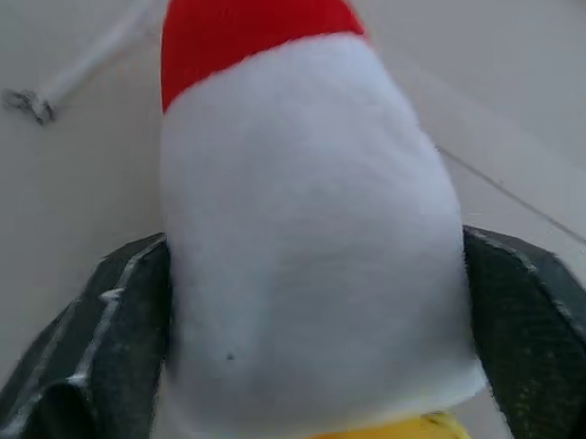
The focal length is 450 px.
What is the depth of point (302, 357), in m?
0.077
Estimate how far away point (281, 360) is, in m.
0.077
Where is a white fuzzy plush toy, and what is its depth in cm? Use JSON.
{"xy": [314, 225], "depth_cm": 7.8}
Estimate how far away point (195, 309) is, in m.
0.081
